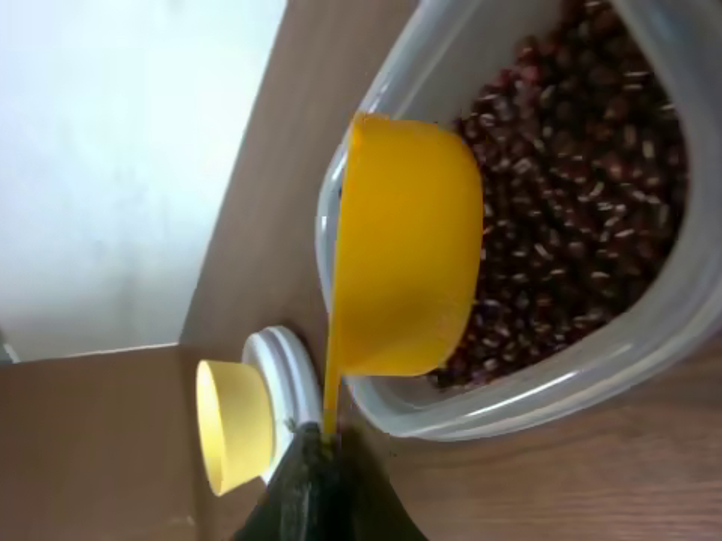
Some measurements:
Prompt: For this image, determine the depth of the scoop located at column 405, row 247.
Response: 11.0 cm

Prompt: Depth-wise, the point at column 575, row 323 or the point at column 145, row 71: which comes first?
Response: the point at column 575, row 323

Prompt: Where along the depth axis is the beans located at column 567, row 196, counting from the camera?
Response: 15.1 cm

Prompt: The point at column 300, row 268 — depth?
Response: 45.4 cm

Prompt: From the camera's point of view, how much farther is the point at column 116, row 451 than the point at column 695, row 169?
Response: 99.3 cm

